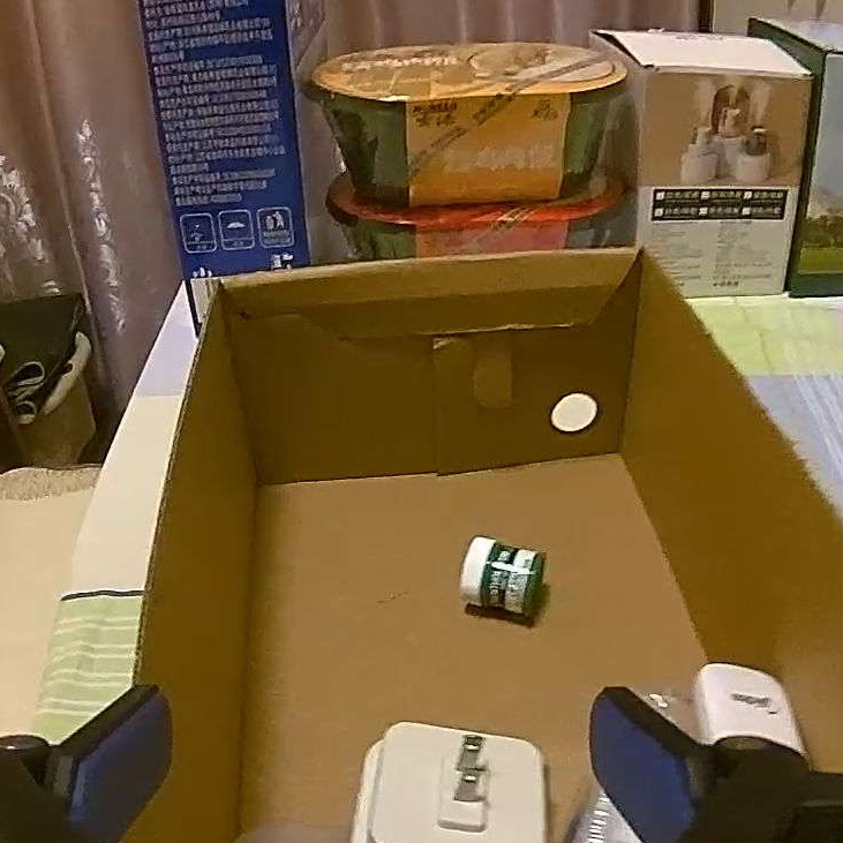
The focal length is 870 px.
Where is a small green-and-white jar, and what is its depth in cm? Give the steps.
Pixel: (503, 578)
Endpoints: (460, 571), (546, 589)
Size in pixels = sqrt((546 - 460)^2 + (589 - 571)^2) = 88 px
Actual size ≈ 4.0 cm
Depth = focal length * actual size / size in pixels = 870 * 4.0 / 88 = 39.5 cm
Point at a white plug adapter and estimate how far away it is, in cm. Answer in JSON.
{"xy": [449, 815], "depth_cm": 25.3}
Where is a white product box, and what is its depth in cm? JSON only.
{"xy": [720, 165], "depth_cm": 54.1}
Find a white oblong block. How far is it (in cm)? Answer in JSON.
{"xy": [749, 707], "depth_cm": 27.2}
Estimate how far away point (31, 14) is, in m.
1.31
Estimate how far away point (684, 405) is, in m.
0.37
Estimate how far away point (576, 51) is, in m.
0.53
